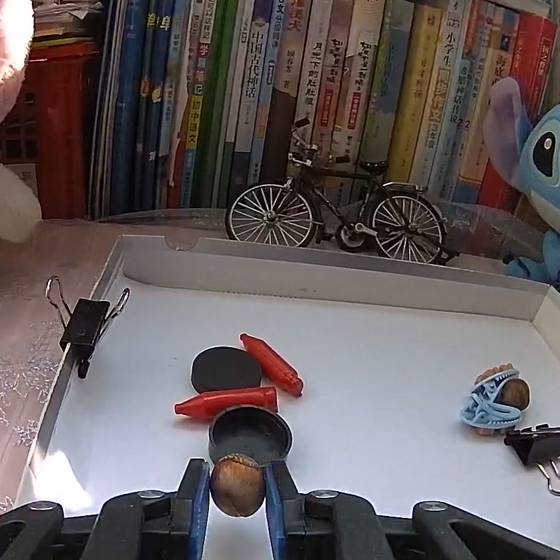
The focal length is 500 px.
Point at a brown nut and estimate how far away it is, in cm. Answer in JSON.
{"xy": [237, 486], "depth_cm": 13.9}
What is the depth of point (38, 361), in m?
0.234
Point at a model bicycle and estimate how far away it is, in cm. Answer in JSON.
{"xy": [397, 221], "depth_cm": 37.5}
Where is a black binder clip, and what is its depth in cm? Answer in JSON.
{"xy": [89, 320], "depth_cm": 21.2}
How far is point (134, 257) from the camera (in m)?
0.292
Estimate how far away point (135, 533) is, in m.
0.085
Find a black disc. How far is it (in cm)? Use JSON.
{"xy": [219, 368], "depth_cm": 23.5}
